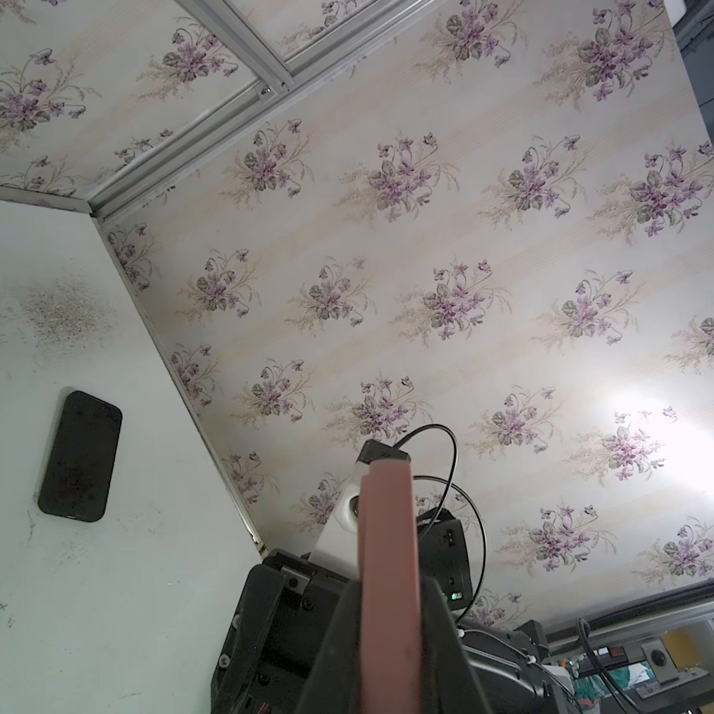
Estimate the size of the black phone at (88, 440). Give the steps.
Real size ≈ 14.7 cm
Endpoints: (68, 517), (99, 400)
Size in the image = √((99 - 68)² + (517 - 400)²) = 121 px
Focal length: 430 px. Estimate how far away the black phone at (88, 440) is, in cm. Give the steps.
Depth = focal length · real size / size in the image = 430 · 14.7 / 121 = 52.2 cm
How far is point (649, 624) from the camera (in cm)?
74.9
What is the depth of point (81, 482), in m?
0.523
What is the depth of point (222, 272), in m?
0.791
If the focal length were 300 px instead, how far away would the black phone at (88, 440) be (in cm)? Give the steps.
Depth = focal length · real size / size in the image = 300 · 14.7 / 121 = 36.4 cm
